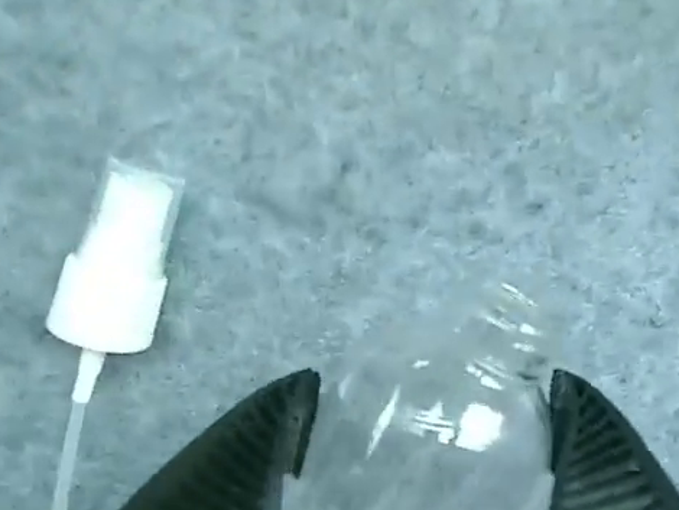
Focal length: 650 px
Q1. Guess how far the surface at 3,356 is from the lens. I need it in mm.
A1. Roughly 168 millimetres from the viewpoint.

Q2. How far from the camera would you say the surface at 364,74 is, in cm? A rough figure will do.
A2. Estimated at 16 centimetres.

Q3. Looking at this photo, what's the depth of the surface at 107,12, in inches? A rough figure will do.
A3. It's about 6 inches away.

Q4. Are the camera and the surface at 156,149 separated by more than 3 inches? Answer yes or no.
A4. yes

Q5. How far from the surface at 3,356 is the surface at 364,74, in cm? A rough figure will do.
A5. roughly 11 centimetres

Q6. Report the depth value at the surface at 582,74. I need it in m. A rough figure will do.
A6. It's 0.16 metres away.

